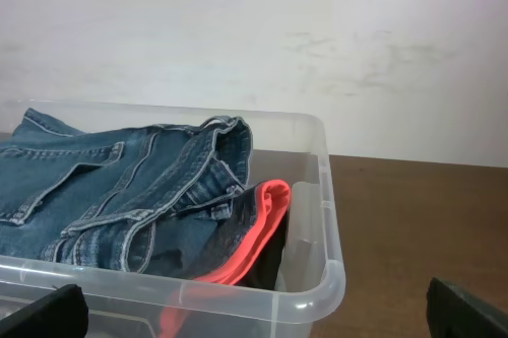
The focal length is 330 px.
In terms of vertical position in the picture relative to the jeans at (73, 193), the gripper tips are further down.
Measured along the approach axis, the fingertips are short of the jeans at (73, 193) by 16.2 centimetres.
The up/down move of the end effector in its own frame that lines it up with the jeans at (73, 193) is 4.6 centimetres down.
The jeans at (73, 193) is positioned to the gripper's left.
